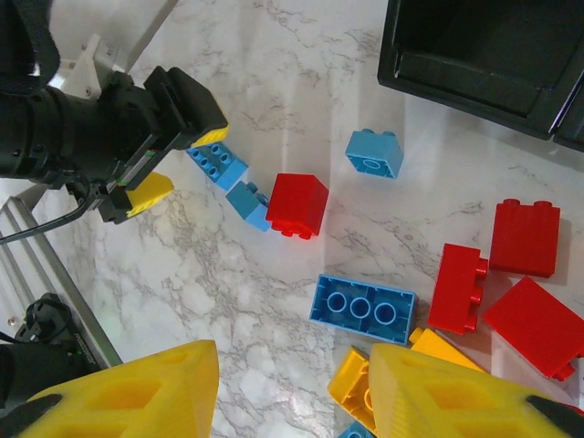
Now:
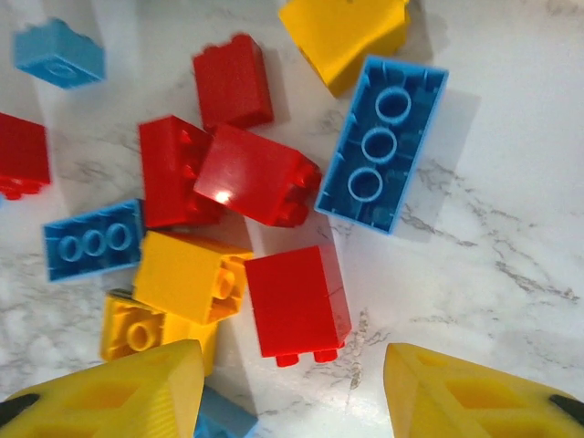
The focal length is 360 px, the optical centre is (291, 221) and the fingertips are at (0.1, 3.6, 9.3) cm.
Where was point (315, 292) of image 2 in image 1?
out of view
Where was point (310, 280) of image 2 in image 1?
out of view
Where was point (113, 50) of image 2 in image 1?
[410, 160]
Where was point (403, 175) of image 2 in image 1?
out of view
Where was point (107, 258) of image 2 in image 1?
[359, 322]
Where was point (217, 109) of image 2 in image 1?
[508, 253]
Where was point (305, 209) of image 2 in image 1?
[568, 369]
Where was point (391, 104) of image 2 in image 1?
out of view
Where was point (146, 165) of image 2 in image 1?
[441, 277]
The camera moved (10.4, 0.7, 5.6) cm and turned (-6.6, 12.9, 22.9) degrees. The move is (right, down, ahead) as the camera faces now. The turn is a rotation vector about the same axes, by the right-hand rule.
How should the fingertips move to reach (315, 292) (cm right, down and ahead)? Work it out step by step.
In image 1: out of view, so can't triangulate
Estimated depth: about 13.3 cm
Right of the camera = (x - centre x) * depth / focal length = (315 - 291) * 13.3 / 360 = 0.9 cm
Down from the camera = (y - centre y) * depth / focal length = (292 - 221) * 13.3 / 360 = 2.6 cm
Offset = (right, down, depth) - fingertips = (0.9, 2.6, 13.3) - (0.1, 3.6, 9.3) = (0.8, -1.0, 4.0) cm
If I closed now, would that point be between the fingertips? no
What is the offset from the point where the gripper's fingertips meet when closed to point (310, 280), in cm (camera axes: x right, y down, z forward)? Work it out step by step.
In image 1: out of view, so can't triangulate
Estimated depth: about 13.4 cm
Right of the camera = (x - centre x) * depth / focal length = (310 - 291) * 13.4 / 360 = 0.7 cm
Down from the camera = (y - centre y) * depth / focal length = (280 - 221) * 13.4 / 360 = 2.2 cm
Offset = (right, down, depth) - fingertips = (0.7, 2.2, 13.4) - (0.1, 3.6, 9.3) = (0.6, -1.4, 4.1) cm
If I closed now, would that point be between the fingertips? no
